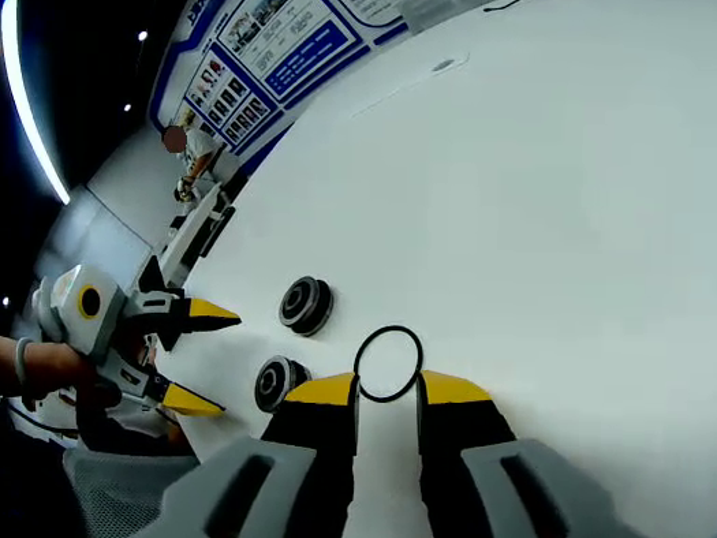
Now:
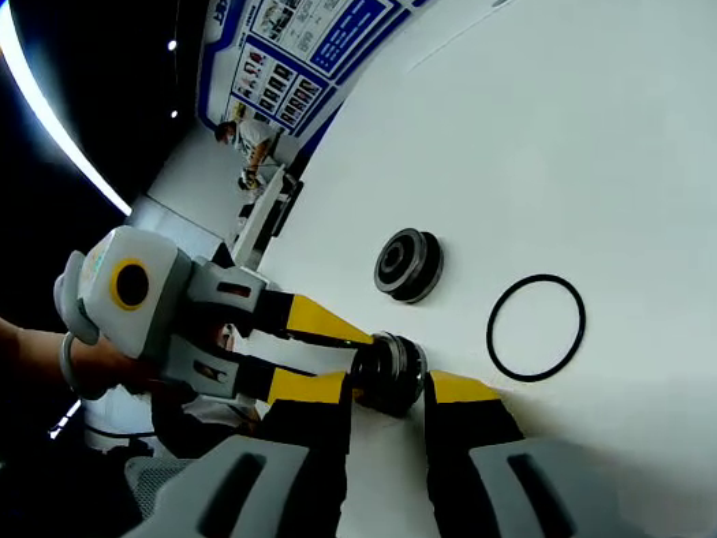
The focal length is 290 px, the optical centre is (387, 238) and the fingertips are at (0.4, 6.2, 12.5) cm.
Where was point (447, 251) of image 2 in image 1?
[336, 297]
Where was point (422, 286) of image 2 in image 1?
[314, 323]
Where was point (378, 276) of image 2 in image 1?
[282, 312]
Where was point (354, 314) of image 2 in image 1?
[261, 340]
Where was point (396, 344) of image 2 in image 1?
[289, 367]
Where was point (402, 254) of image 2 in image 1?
[300, 297]
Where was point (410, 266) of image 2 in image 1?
[305, 307]
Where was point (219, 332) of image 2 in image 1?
[142, 344]
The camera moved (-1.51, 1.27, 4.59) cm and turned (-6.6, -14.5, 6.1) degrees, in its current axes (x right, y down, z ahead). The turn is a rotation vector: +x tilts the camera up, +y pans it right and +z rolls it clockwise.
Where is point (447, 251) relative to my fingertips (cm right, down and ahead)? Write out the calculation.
In image 1: (336, 297)
Lens distortion: too large to triangulate
Estimated depth ≈ 16.3 cm
Right of the camera = (x - centre x) × depth / focal length = (447 - 387) × 16.3 / 290 = 3.4 cm
Down from the camera = (y - centre y) × depth / focal length = (251 - 238) × 16.3 / 290 = 0.7 cm
From the fingertips = (right, down, depth) - fingertips = (3.4, 0.7, 16.3) - (0.4, 6.2, 12.5) = (3.0, -5.5, 3.8) cm
Between the fingers? no
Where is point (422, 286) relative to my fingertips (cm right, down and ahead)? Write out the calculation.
In image 1: (314, 323)
Lens distortion: too large to triangulate
Estimated depth ≈ 15.5 cm
Right of the camera = (x - centre x) × depth / focal length = (422 - 387) × 15.5 / 290 = 1.9 cm
Down from the camera = (y - centre y) × depth / focal length = (286 - 238) × 15.5 / 290 = 2.6 cm
From the fingertips = (right, down, depth) - fingertips = (1.9, 2.6, 15.5) - (0.4, 6.2, 12.5) = (1.5, -3.6, 3.0) cm
Between the fingers? no
